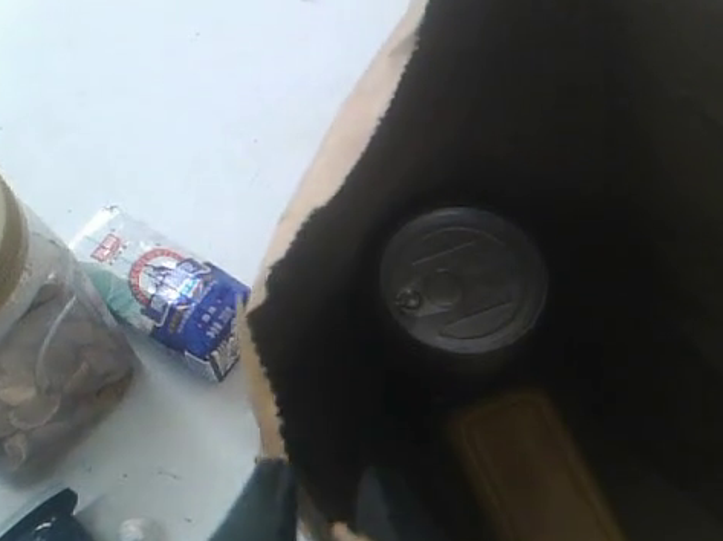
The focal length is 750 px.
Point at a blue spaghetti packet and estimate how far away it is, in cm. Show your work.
Pixel: (173, 297)
Edges: (136, 329), (187, 252)
Span in the image = √((187 − 136)² + (329 − 252)²) = 92 px
True span ≈ 4.9 cm
Depth = focal length × true span / span in the image = 750 × 4.9 / 92 = 39.9 cm
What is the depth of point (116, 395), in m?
0.41
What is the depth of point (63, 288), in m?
0.31
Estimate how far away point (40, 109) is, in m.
0.50
